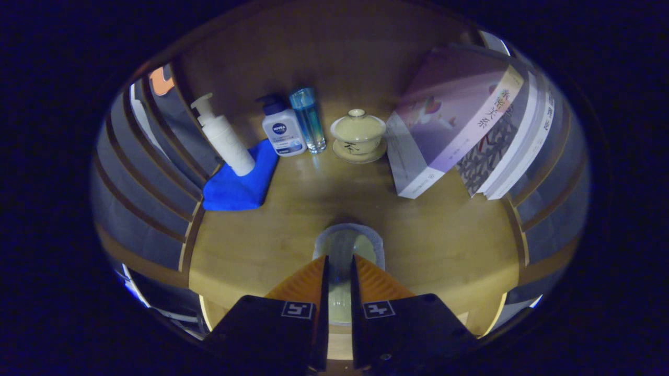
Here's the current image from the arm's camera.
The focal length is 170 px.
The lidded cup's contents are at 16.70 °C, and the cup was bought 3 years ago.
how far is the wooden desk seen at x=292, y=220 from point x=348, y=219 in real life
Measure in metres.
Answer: ~0.072 metres
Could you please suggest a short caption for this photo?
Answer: Gripper facing toiletries, teacup and books
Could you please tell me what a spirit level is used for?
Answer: A spirit level is used to check whether a surface is perfectly horizontal or vertical.
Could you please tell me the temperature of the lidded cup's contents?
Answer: The lidded cup's contents are at 16.70 °C.
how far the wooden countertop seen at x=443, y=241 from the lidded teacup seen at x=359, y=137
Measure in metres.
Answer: ~0.184 metres
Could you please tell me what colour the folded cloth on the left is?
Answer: Bright blue
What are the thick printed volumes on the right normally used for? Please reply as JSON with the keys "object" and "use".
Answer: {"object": "books", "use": "reading"}
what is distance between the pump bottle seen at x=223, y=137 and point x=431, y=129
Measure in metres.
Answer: ~0.278 metres
